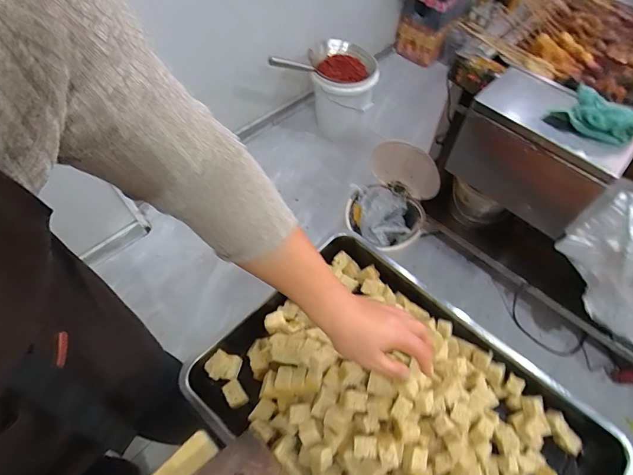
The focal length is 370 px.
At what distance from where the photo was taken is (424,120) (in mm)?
1776

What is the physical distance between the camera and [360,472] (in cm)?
49.8

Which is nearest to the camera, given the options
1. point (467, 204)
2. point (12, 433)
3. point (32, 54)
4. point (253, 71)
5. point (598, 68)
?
point (32, 54)

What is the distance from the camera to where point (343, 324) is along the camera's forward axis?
423 mm

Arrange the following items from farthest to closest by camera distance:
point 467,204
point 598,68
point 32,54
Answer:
point 467,204 > point 598,68 > point 32,54

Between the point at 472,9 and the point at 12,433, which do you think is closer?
the point at 12,433

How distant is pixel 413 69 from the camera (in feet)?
7.16

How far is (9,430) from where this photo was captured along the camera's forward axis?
366 millimetres

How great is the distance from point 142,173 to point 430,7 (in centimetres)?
230.5

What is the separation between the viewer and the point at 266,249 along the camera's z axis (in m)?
0.39

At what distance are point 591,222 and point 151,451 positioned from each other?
1.42m

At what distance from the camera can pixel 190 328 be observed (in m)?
1.42

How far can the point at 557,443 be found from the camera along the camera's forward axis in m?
0.56

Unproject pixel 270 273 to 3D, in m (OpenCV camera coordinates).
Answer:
(-0.050, 0.039, 0.412)

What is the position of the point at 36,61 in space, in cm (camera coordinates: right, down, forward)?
(-12.9, -8.2, 18.3)

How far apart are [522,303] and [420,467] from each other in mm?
1085

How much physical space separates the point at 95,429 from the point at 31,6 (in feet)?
1.50

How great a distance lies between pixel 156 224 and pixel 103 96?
1.48 metres

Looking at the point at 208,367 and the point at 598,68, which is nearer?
the point at 208,367

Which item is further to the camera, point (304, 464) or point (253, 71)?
point (253, 71)

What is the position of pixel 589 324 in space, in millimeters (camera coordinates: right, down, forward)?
(933, 298, 1182)

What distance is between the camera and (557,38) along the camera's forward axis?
866 mm

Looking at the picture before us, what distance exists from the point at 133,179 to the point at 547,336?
4.862 feet
